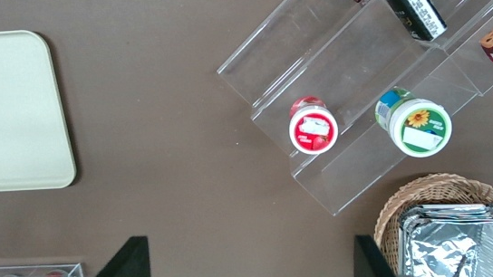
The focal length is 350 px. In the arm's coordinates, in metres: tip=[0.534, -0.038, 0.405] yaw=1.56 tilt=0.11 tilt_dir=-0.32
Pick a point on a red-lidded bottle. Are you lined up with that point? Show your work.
Red-lidded bottle: pixel (312, 126)
Going straight down, the gripper lands at: (278, 91)
Error right in the picture ≈ 0.042 m
Error up in the picture ≈ -0.013 m
Picture right, in the arm's axes = (cos(yaw), sin(yaw)) = (cos(1.56), sin(1.56)) = (0.011, 1.000)
Picture up, in the arm's axes = (-sin(yaw), cos(yaw)) = (-1.000, 0.011)
Move = error right * picture right + error up * picture up = 0.042 * (0.011, 1.000) + (-0.013) * (-1.000, 0.011) = (0.013, 0.042) m
Goal = tip + move = (0.534, -0.038) + (0.013, 0.042) = (0.547, 0.004) m
Distance to move = sqrt(0.013^2 + 0.042^2) = 0.044 m
Lined up (within 0.02 m)? 0.044 >= 0.02, so no
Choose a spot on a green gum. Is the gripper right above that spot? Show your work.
Green gum: pixel (414, 123)
Going straight down, the gripper lands at: (278, 91)
Error right in the picture ≈ 0.134 m
Error up in the picture ≈ 0.004 m
Picture right, in the arm's axes = (cos(yaw), sin(yaw)) = (cos(1.56), sin(1.56)) = (0.011, 1.000)
Picture up, in the arm's axes = (-sin(yaw), cos(yaw)) = (-1.000, 0.011)
Move = error right * picture right + error up * picture up = 0.134 * (0.011, 1.000) + 0.004 * (-1.000, 0.011) = (-0.003, 0.134) m
Goal = tip + move = (0.534, -0.038) + (-0.003, 0.134) = (0.531, 0.096) m
Distance to move = sqrt((-0.003)^2 + 0.134^2) = 0.134 m
Lined up (within 0.02 m)? 0.134 >= 0.02, so no
